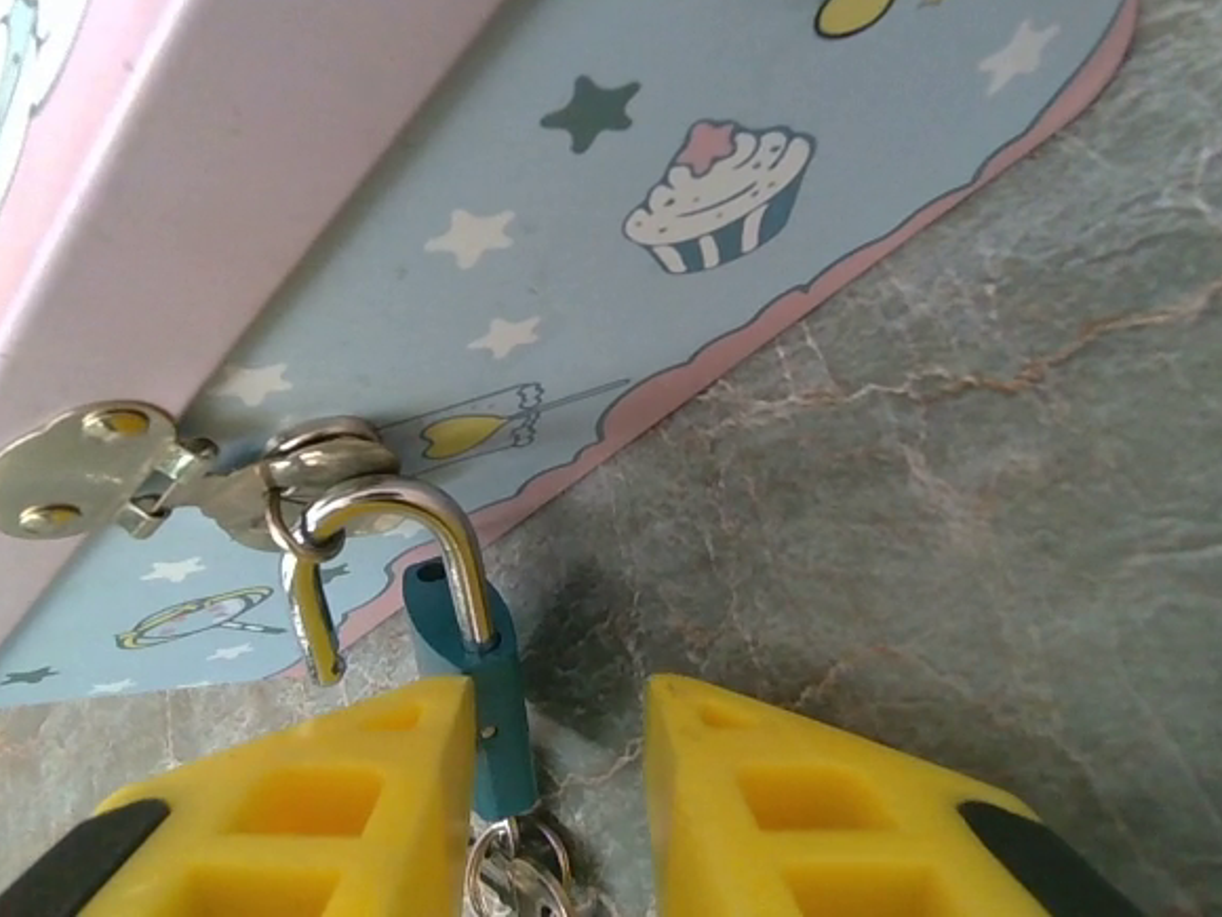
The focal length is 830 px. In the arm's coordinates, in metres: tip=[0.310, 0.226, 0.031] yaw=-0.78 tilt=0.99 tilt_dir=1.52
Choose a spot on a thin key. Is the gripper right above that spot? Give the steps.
Thin key: at (515, 880)
Going straight down, the gripper lands at: (647, 701)
Error right in the picture ≈ -0.024 m
Error up in the picture ≈ -0.027 m
Picture right, in the arm's axes = (cos(yaw), sin(yaw)) = (cos(-0.78), sin(-0.78)) = (0.711, -0.703)
Picture up, in the arm's axes = (-sin(yaw), cos(yaw)) = (0.703, 0.711)
Move = error right × picture right + error up × picture up = -0.024 × (0.711, -0.703) + (-0.027) × (0.703, 0.711) = (-0.036, -0.002) m
Target = tip + move = (0.310, 0.226) + (-0.036, -0.002) = (0.274, 0.224) m
Length of the move = √((-0.036)² + (-0.002)²) = 0.036 m
Lined up (within 0.02 m)? 0.036 ≥ 0.02, so no
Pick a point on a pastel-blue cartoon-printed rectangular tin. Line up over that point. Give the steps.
Pastel-blue cartoon-printed rectangular tin: at (719, 327)
Going straight down, the gripper lands at: (647, 701)
Error right in the picture ≈ 0.021 m
Error up in the picture ≈ 0.042 m
Picture right, in the arm's axes = (cos(yaw), sin(yaw)) = (cos(-0.78), sin(-0.78)) = (0.711, -0.703)
Picture up, in the arm's axes = (-sin(yaw), cos(yaw)) = (0.703, 0.711)
Move = error right × picture right + error up × picture up = 0.021 × (0.711, -0.703) + 0.042 × (0.703, 0.711) = (0.044, 0.015) m
Target = tip + move = (0.310, 0.226) + (0.044, 0.015) = (0.354, 0.241) m
Length of the move = √(0.044² + 0.015²) = 0.046 m
Lined up before the move (within 0.02 m)? 0.046 ≥ 0.02, so no
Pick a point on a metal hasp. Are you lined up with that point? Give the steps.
Metal hasp: at (89, 469)
Going straight down, the gripper lands at: (647, 701)
Error right in the picture ≈ -0.008 m
Error up in the picture ≈ 0.023 m
Picture right, in the arm's axes = (cos(yaw), sin(yaw)) = (cos(-0.78), sin(-0.78)) = (0.711, -0.703)
Picture up, in the arm's axes = (-sin(yaw), cos(yaw)) = (0.703, 0.711)
Move = error right × picture right + error up × picture up = -0.008 × (0.711, -0.703) + 0.023 × (0.703, 0.711) = (0.010, 0.022) m
Target = tip + move = (0.310, 0.226) + (0.010, 0.022) = (0.320, 0.248) m
Length of the move = √(0.010² + 0.022²) = 0.024 m
Lined up (within 0.02 m)? 0.024 ≥ 0.02, so no
